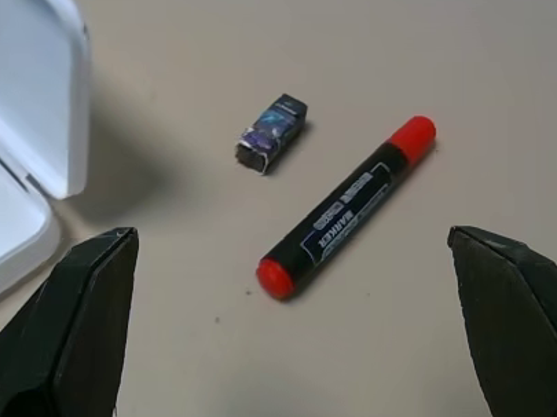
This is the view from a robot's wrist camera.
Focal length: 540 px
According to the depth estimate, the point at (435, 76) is 327 mm from the camera.
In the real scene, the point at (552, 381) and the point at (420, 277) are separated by 162 mm, point to point.
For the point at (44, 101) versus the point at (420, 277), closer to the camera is the point at (44, 101).
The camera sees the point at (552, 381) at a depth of 83 mm.
